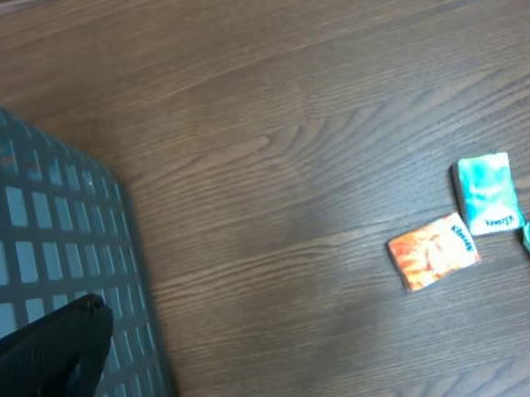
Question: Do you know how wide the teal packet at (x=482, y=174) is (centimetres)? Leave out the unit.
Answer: 5.1

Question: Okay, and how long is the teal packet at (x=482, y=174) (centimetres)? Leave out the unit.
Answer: 7.3

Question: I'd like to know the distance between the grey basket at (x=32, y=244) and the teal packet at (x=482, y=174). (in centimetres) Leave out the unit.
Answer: 36.5

